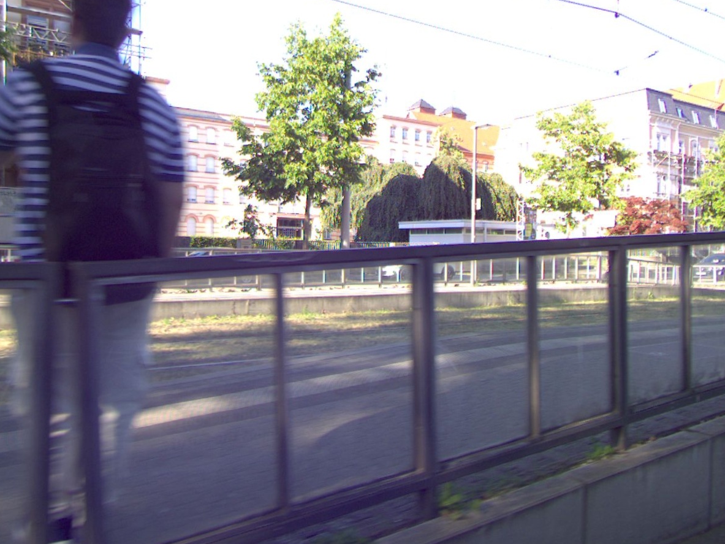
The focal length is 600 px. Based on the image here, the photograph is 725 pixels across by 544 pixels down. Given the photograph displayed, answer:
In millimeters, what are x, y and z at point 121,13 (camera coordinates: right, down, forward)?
(-710, -730, 1676)

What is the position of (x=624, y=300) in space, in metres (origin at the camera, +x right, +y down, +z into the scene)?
(1.21, 0.12, 3.00)

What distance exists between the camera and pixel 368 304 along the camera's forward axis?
1312 cm

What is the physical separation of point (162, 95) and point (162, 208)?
327mm

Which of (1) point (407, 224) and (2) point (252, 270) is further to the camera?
(1) point (407, 224)

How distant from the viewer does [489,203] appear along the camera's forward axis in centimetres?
5114

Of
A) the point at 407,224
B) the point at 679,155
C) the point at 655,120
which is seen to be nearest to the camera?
the point at 407,224

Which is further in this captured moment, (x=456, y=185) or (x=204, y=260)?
(x=456, y=185)

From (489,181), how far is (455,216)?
10790 mm

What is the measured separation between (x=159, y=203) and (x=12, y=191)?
0.41 meters

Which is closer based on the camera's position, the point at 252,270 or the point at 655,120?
the point at 252,270

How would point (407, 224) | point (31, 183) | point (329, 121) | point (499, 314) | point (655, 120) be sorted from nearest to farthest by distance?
point (31, 183) < point (499, 314) < point (329, 121) < point (407, 224) < point (655, 120)

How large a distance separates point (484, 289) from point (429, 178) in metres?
33.4

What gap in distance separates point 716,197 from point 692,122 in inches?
1137

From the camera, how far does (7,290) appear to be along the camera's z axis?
137 centimetres

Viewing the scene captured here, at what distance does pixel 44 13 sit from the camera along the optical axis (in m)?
1.64

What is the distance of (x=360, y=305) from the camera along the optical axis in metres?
12.9

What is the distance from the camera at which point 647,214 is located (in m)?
54.5

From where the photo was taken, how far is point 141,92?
5.66 ft

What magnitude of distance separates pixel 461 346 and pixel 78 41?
3.81 meters

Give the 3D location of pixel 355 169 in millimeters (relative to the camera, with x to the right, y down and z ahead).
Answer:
(-365, -4451, 27137)

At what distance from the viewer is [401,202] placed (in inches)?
1956

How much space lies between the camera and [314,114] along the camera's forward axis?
23684mm
